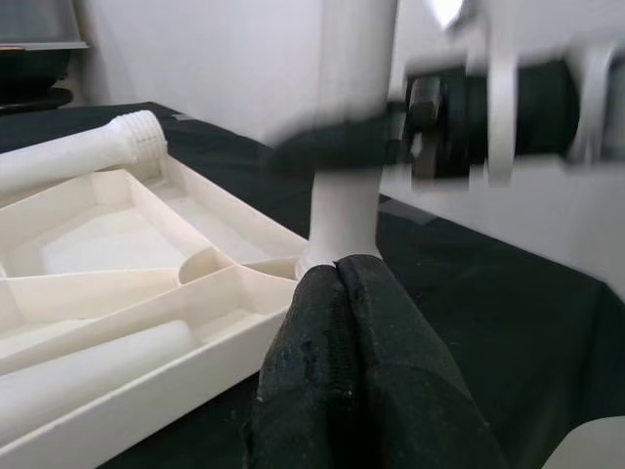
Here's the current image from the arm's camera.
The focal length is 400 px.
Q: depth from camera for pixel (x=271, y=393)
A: 0.062 m.
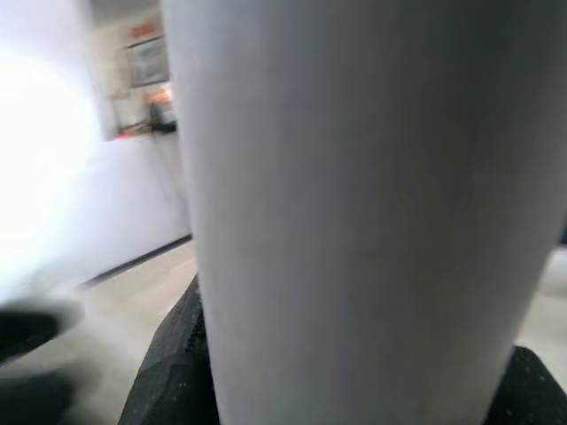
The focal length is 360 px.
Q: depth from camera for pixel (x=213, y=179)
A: 0.051 m.
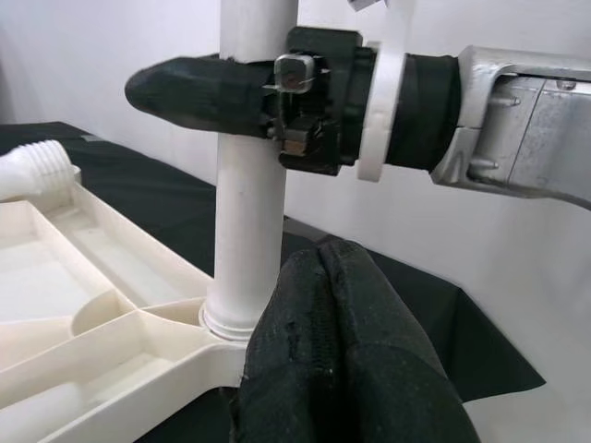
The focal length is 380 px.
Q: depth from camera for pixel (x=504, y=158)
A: 0.138 m.
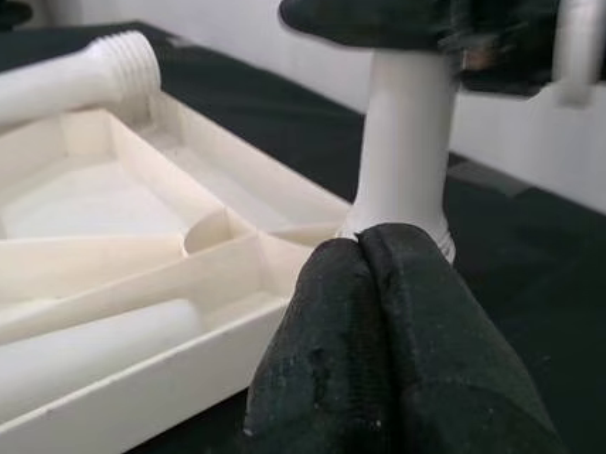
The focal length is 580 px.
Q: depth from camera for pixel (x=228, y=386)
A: 0.234 m.
